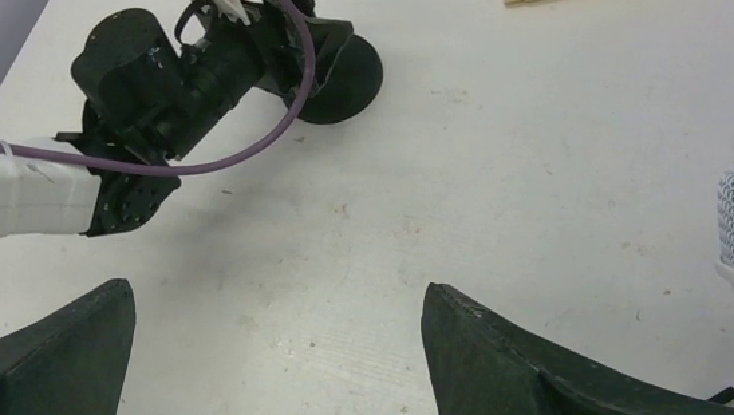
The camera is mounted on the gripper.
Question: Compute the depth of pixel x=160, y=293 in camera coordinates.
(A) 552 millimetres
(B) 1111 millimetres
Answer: (A)

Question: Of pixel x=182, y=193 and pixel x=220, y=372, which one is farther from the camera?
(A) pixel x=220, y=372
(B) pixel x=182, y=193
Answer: (B)

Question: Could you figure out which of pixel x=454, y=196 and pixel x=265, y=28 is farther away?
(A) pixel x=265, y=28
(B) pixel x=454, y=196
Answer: (B)

